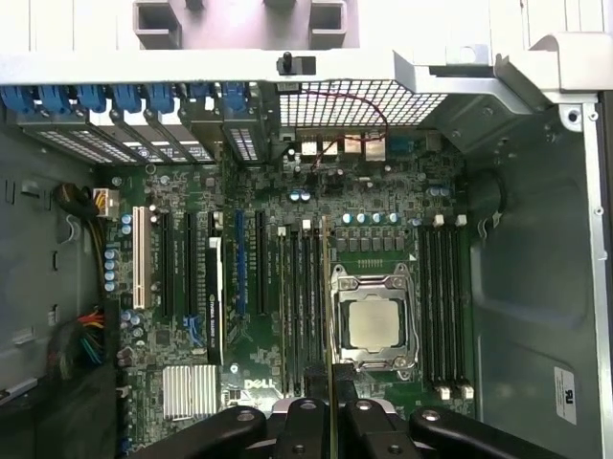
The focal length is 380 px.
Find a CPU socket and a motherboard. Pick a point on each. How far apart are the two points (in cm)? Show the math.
CPU socket: at (375, 332), depth ≈ 32.6 cm
Motherboard: at (254, 274), depth ≈ 33.1 cm
Offset across the image ≈ 11.6 cm
Depth offset = 33.1 - 32.6 = 0.5 cm
Total distance = √(offset across the image² + depth offset²) = √(11.6² + 0.5²) = 11.6 cm
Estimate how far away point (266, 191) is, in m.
0.336
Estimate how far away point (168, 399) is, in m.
0.314
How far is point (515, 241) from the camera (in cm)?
27.7
